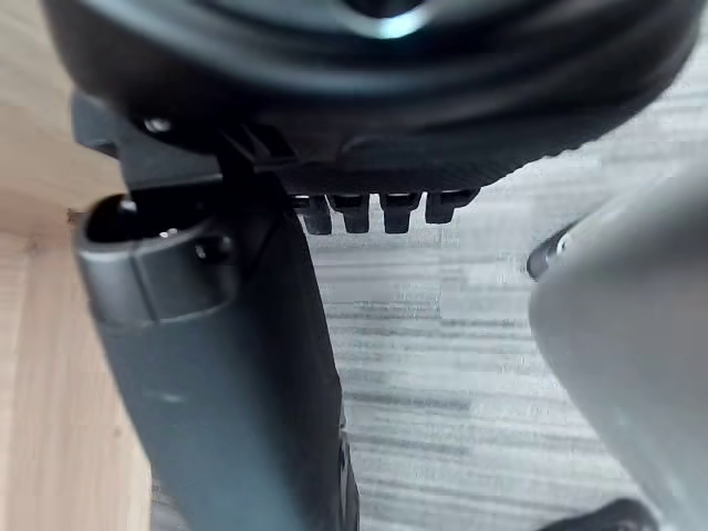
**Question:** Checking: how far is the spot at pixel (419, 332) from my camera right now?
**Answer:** About 23.5 inches

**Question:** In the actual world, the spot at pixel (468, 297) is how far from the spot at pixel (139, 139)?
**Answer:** About 23.0 inches

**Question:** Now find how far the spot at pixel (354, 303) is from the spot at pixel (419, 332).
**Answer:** About 5.2 inches

